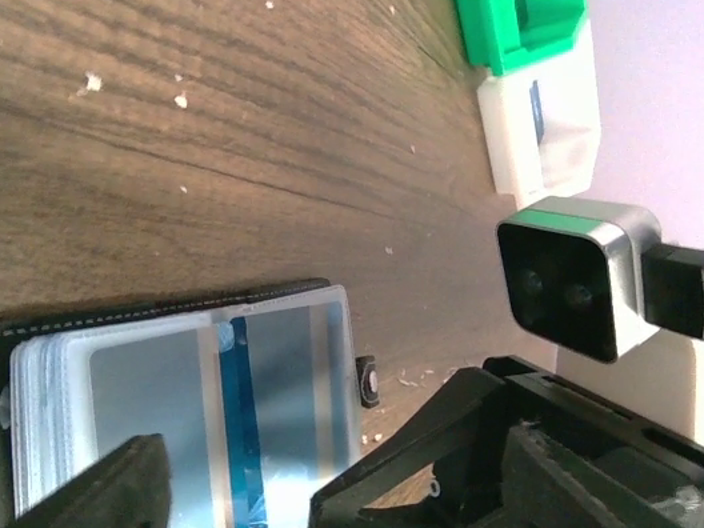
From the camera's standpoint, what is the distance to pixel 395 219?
0.315 m

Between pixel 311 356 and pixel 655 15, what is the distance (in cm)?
75.4

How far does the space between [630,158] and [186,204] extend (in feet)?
2.311

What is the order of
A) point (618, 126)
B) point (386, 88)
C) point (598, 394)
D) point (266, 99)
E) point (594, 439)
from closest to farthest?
1. point (594, 439)
2. point (598, 394)
3. point (266, 99)
4. point (386, 88)
5. point (618, 126)

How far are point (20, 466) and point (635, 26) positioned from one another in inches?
33.35

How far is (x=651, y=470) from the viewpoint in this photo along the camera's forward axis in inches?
5.24

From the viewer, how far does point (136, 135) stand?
0.161m

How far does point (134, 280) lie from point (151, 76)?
6.7cm

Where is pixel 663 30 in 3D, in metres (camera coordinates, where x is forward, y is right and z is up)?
(0.706, 0.412, 0.310)

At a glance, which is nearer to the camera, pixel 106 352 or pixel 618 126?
pixel 106 352

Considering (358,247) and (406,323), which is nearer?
(358,247)

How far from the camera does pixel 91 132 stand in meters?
0.148

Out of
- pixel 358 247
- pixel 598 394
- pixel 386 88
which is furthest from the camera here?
pixel 386 88

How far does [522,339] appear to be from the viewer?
56.3cm

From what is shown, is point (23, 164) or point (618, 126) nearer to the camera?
point (23, 164)

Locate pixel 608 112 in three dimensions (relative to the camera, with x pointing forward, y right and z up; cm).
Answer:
(73.3, 35.4, 20.9)

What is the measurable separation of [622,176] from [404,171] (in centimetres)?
52.0

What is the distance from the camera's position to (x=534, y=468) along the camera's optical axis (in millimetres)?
81

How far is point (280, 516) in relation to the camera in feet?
0.622

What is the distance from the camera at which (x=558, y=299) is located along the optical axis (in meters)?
0.159

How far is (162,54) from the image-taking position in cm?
17.1

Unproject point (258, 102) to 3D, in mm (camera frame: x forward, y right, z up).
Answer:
(212, -38, 66)

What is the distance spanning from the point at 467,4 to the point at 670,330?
35.0cm
